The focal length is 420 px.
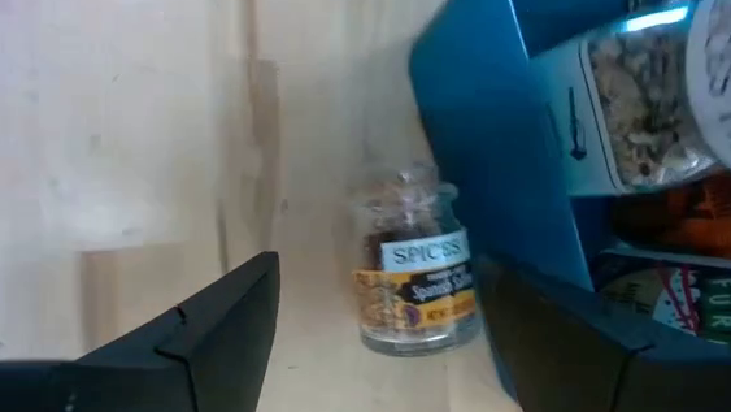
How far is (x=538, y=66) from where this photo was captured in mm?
122

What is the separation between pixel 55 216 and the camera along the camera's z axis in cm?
12.8

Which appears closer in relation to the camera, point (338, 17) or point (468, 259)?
point (468, 259)

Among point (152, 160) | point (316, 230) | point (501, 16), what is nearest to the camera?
point (501, 16)

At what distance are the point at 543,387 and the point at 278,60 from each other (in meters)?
0.13

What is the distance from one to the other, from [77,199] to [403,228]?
0.10 m

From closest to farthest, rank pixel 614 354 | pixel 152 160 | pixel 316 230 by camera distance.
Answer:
pixel 614 354, pixel 152 160, pixel 316 230

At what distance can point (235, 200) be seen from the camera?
149 mm

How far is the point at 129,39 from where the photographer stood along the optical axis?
0.448ft

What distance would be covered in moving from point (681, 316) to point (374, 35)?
146 millimetres

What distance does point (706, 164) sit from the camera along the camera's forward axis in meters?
0.10

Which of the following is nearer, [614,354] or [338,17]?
[614,354]

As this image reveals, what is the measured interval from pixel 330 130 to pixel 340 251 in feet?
0.15

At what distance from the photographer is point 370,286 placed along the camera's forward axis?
0.14m

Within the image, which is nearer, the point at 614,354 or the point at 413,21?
the point at 614,354

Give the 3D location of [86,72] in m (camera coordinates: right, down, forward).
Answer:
(-0.090, -0.043, 0.132)

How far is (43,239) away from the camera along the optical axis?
12.7 centimetres

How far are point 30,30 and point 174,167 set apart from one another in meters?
0.06

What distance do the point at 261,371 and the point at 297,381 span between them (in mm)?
72

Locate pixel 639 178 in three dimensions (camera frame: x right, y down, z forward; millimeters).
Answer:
(69, -7, 108)

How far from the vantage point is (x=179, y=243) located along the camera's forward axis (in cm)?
14.2

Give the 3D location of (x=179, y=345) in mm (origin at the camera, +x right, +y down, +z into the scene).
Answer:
(-27, 20, 61)

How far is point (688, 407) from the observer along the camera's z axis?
51mm
